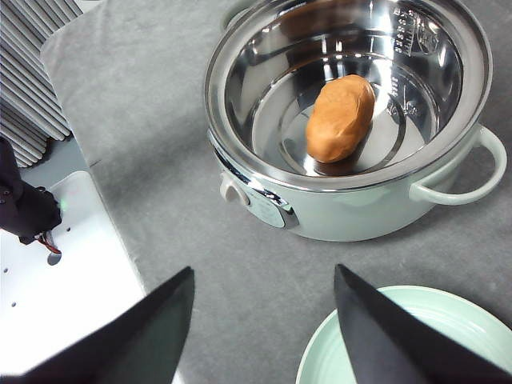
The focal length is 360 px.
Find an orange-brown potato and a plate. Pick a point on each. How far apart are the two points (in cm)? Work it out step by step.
Orange-brown potato: at (338, 124), depth: about 32.5 cm
Plate: at (454, 316), depth: about 31.9 cm
Offset across the image: about 19.7 cm
Depth offset = 32.5 - 31.9 = 0.6 cm
Total distance = sqrt(offset across the image^2 + depth offset^2) = sqrt(19.7^2 + 0.6^2) = 19.7 cm
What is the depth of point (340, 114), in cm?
32.7
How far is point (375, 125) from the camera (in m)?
0.39
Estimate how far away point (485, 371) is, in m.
0.07
